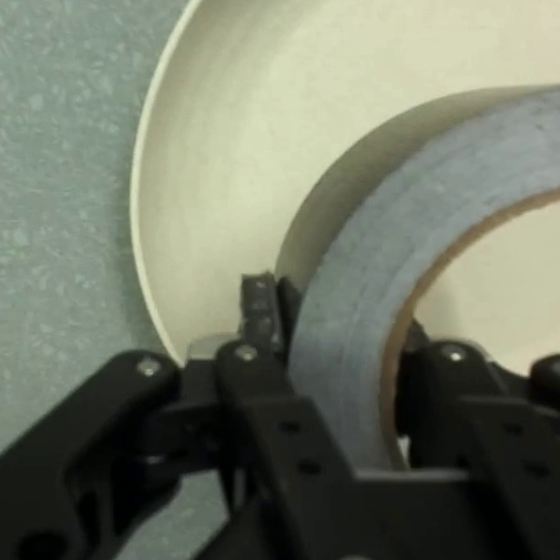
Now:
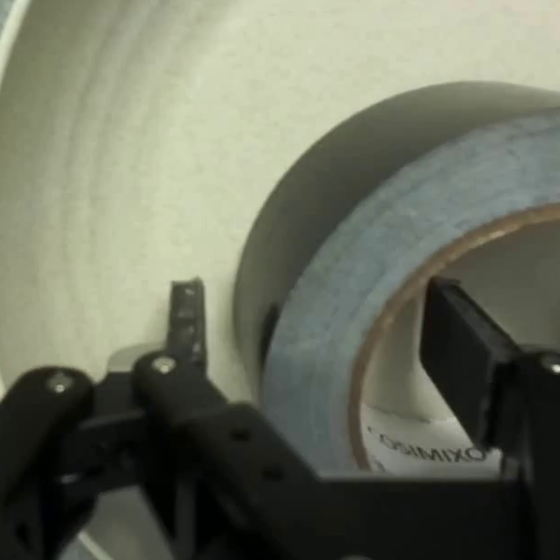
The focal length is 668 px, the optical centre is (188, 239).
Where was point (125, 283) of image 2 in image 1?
[220, 220]
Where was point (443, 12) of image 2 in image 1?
[442, 33]
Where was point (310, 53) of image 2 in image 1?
[352, 61]
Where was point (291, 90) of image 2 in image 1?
[338, 87]
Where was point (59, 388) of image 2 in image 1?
on the gripper
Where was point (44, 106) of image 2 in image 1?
[178, 102]
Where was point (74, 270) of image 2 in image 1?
[187, 212]
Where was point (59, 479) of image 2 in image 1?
on the gripper
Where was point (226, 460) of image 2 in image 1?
on the gripper
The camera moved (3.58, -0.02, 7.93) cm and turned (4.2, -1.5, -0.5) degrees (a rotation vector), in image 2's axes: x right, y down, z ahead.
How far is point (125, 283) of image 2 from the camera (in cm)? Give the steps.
Match in image 1: (220, 220)
Lens distortion: small
Corrected for the turn = (220, 220) rotated by (-4.2, 1.5, 0.5) degrees = (238, 269)
Shift in x = 238 − 125 = 113 px
Pixels from centre = 238 − 188 = 50 px
Depth = (focal length × move right − pixels from centre × move ahead) / shift = (668 × 3.58 − 50 × 7.93) / 113 = (2391.44 − 396.5) / 113 = 1994.94 / 113 = 17.7 cm
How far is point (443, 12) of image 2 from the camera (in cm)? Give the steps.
Match in image 1: (442, 33)
Lens distortion: small
Corrected for the turn = (442, 33) rotated by (-4.2, 1.5, 0.5) degrees = (459, 86)
Shift in y = 86 − 12 = 74 px
Pixels from centre = 86 − 239 = -153 px
Depth = (focal length × move down − pixels from centre × move ahead) / shift = (668 × (-0.02) − (-153) × 7.93) / 74 = (-13.36 − (-1213.29)) / 74 = 1199.93 / 74 = 16.2 cm
